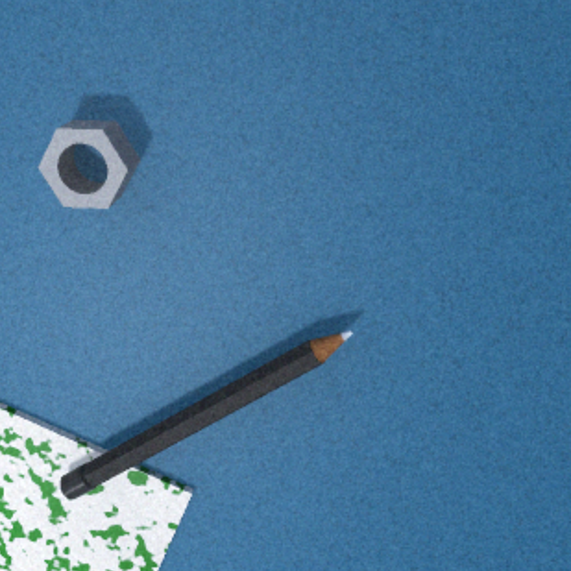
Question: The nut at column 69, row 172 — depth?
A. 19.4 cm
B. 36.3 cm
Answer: A

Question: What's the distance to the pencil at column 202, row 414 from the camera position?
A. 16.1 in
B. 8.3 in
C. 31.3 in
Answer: B

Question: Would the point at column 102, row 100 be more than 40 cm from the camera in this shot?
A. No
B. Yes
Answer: A

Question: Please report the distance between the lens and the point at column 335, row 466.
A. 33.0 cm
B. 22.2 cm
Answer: B

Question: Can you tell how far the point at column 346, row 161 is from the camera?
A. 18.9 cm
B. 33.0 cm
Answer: A

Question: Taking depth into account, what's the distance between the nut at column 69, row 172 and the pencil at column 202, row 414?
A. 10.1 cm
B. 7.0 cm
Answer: B

